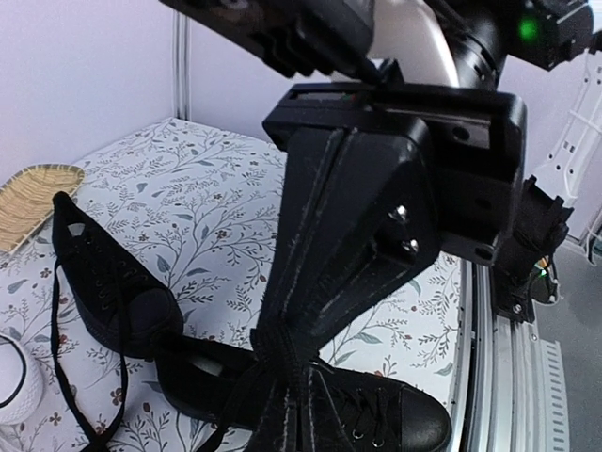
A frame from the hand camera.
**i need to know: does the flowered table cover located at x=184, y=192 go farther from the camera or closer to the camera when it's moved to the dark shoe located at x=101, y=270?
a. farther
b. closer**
b.

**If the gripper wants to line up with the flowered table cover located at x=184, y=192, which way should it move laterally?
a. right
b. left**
b.

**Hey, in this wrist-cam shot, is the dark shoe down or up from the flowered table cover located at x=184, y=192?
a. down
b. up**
a.

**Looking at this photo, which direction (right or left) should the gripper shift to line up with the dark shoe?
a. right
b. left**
b.

